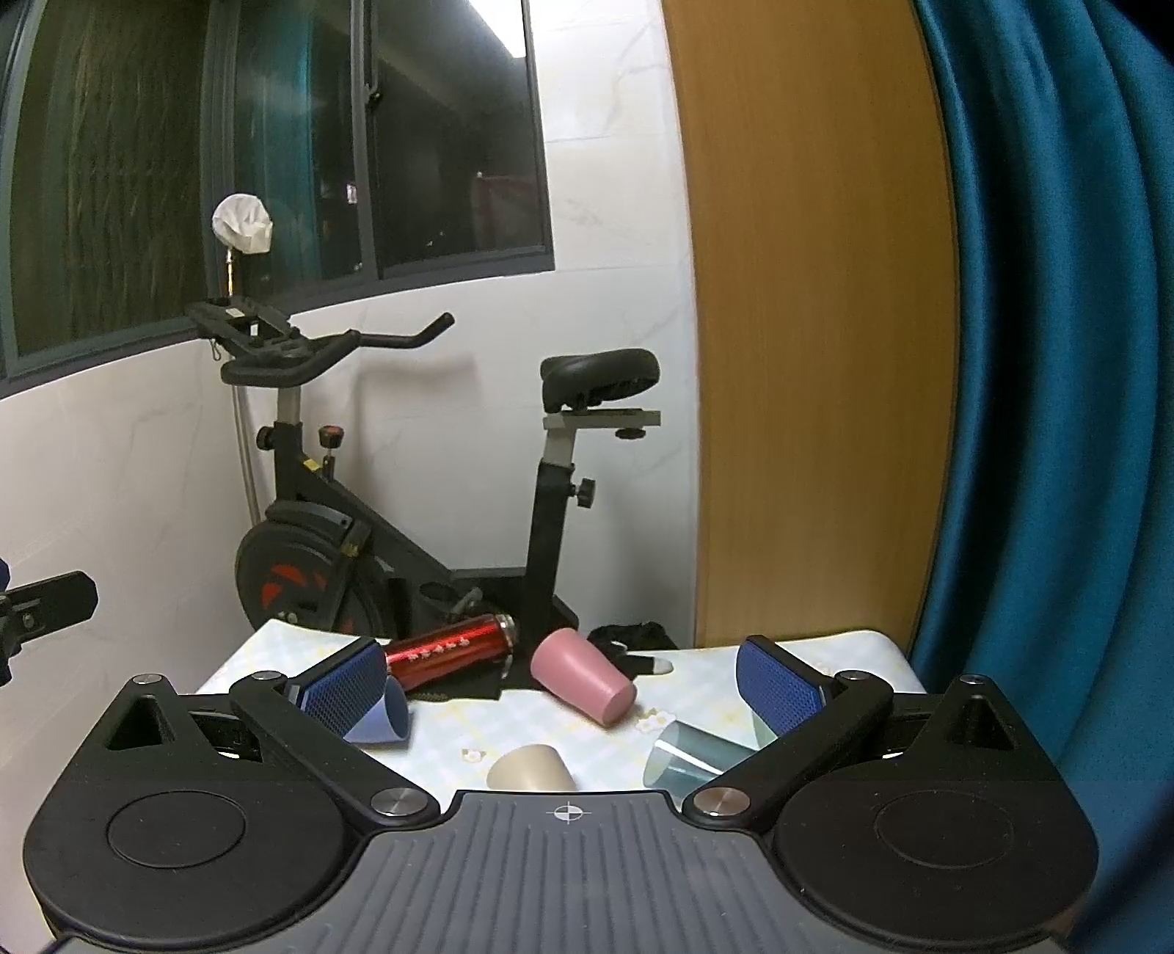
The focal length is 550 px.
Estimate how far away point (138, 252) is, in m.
1.003
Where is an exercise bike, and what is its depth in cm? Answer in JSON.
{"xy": [389, 542], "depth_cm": 106.6}
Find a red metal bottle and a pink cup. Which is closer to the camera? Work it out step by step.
Red metal bottle: pixel (451, 647), depth ≈ 60.2 cm
Pink cup: pixel (583, 675), depth ≈ 54.2 cm
Depths: 54.2 < 60.2
Answer: pink cup
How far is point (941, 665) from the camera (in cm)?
57.8
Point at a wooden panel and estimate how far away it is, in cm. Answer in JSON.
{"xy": [808, 330], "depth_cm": 50.6}
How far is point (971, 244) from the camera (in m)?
0.419
